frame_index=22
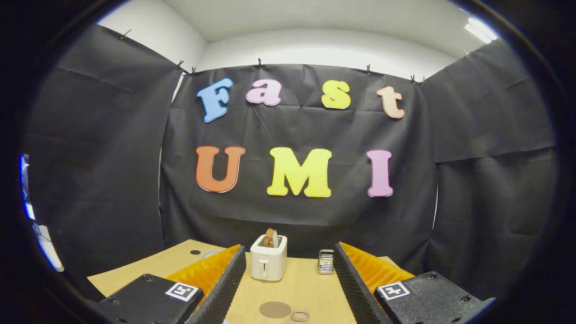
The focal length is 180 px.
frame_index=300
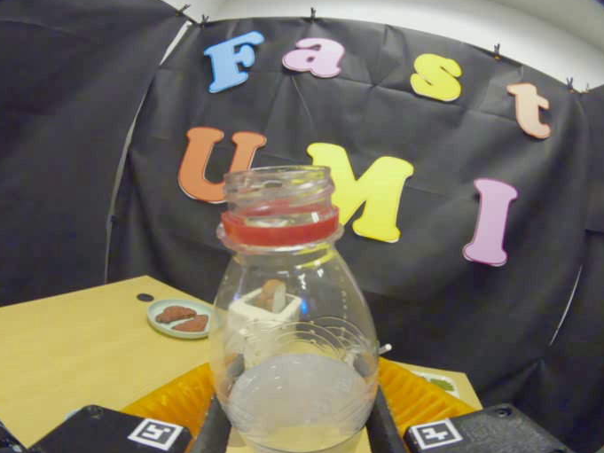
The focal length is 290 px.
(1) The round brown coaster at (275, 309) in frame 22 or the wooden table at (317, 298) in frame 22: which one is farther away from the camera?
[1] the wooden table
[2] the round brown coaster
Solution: 1
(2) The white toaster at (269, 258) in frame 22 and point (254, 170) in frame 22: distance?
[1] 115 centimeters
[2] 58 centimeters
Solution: 2
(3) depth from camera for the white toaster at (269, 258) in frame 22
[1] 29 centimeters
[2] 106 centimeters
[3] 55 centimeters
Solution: 3
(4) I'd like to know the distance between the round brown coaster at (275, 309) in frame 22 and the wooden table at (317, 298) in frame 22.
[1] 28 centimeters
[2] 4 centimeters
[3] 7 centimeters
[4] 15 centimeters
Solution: 4
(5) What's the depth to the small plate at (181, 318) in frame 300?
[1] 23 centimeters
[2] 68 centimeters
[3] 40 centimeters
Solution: 2
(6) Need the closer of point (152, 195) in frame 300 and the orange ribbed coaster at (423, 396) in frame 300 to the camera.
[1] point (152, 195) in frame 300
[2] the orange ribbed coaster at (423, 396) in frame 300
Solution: 2
